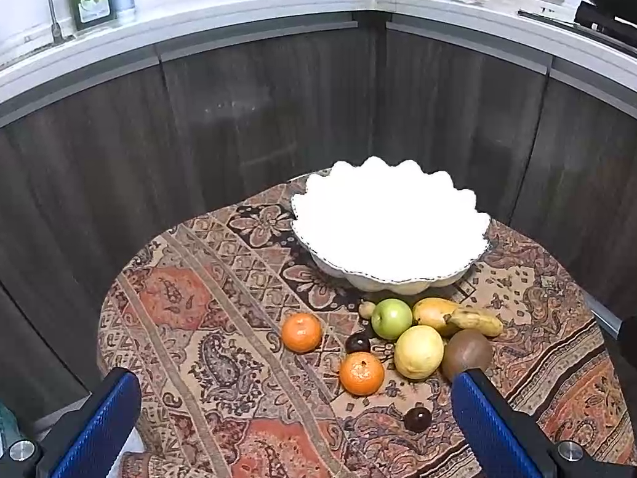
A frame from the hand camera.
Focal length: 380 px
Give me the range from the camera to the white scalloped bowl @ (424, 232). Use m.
0.564 m
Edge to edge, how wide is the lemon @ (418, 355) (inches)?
2.3 in
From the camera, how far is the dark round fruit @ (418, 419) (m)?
0.344 m
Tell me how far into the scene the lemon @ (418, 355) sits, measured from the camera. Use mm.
367 mm
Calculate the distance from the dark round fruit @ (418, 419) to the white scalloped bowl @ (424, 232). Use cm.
30.9 cm
